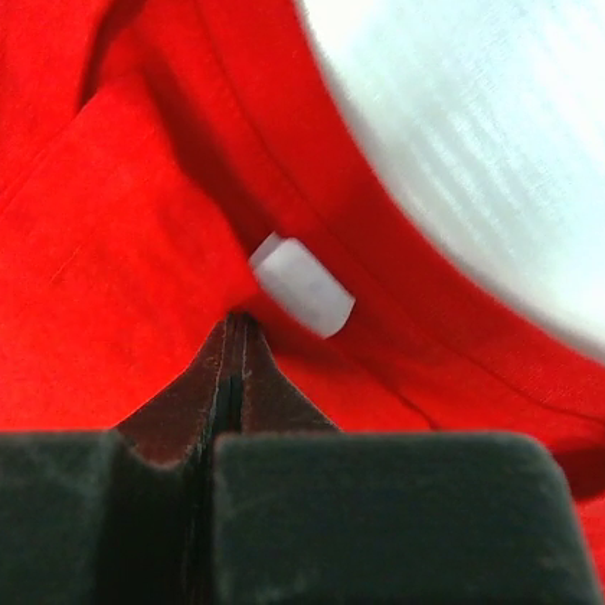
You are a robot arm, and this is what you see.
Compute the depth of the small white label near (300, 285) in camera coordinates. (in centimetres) Approx. 13.1 centimetres.
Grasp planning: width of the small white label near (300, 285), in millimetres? Approx. 14 millimetres.
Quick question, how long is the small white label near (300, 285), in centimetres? Approx. 2.7 centimetres.
